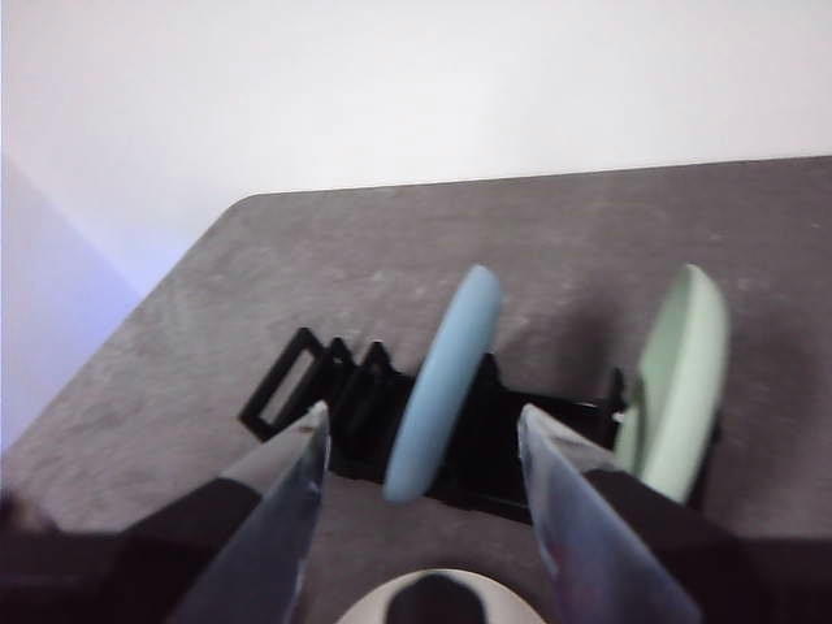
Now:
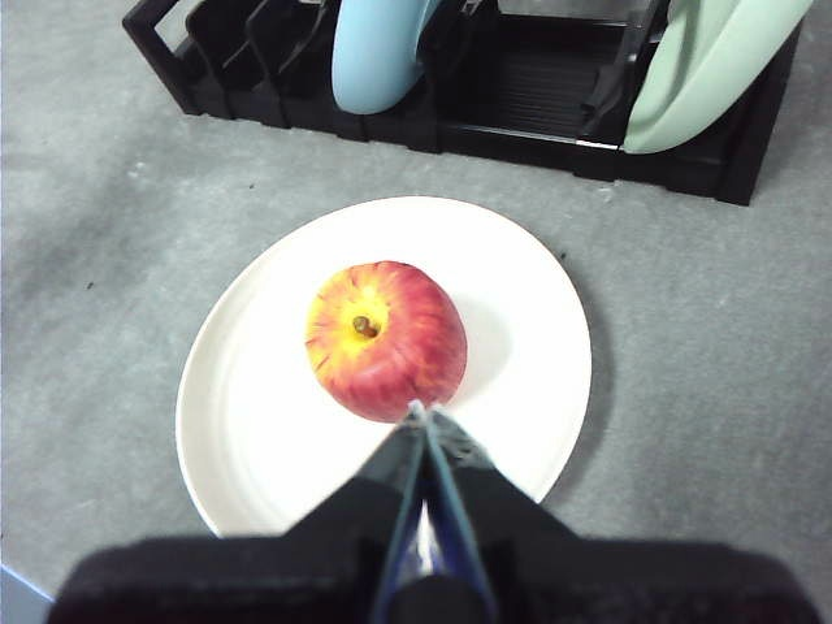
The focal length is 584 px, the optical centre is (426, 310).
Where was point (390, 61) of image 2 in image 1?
[424, 482]
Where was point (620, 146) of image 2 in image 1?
hidden
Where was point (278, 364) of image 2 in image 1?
out of view
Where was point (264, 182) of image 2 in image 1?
[339, 531]
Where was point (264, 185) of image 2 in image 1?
[339, 533]
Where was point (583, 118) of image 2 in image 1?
hidden
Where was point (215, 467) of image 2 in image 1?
out of view
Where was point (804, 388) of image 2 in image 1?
out of view
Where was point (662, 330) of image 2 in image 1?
out of view
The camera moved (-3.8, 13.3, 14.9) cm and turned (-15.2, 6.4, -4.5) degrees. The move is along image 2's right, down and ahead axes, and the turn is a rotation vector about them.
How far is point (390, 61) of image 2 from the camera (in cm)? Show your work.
In image 1: (424, 482)
Lens distortion: small
Corrected for the turn = (424, 482) rotated by (15.2, -6.4, 4.5) degrees = (352, 320)
Shift in y = 320 − 61 = 259 px
Pixels from centre = 320 − 310 = 10 px
Depth = (focal length × move down − pixels from centre × move ahead) ÷ shift = (584 × 13.3 − 10 × 14.9) ÷ 259 = (7767.2 − 149) ÷ 259 = 7618.2 ÷ 259 = 29.4 cm
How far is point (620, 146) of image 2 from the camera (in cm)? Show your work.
In image 1: hidden, so can't triangulate
Depth by eye ≈ 31.3 cm
